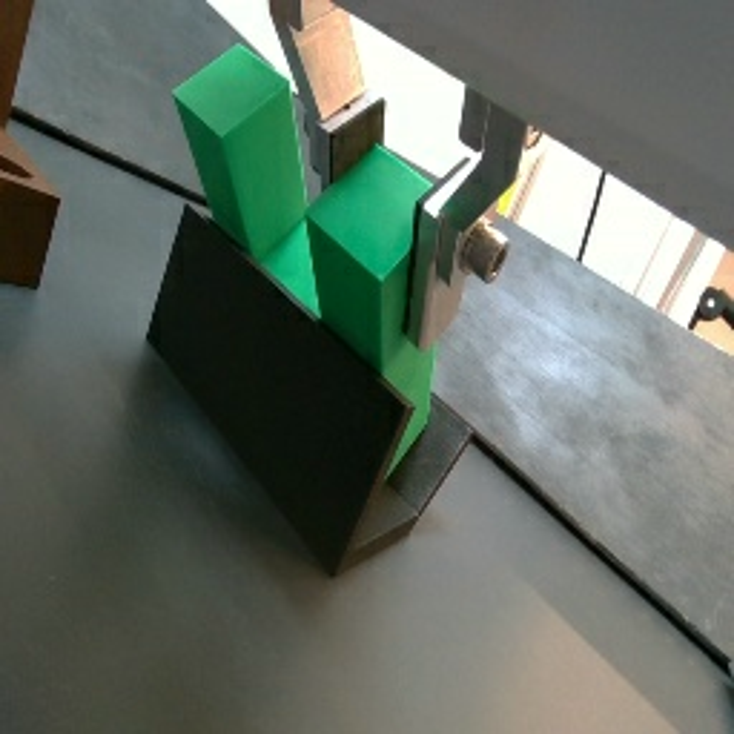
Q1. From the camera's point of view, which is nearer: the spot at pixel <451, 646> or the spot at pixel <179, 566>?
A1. the spot at pixel <179, 566>

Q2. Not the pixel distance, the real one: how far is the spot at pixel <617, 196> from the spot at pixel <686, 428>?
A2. roughly 303 mm

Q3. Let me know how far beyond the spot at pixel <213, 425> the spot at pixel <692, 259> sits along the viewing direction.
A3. roughly 320 mm

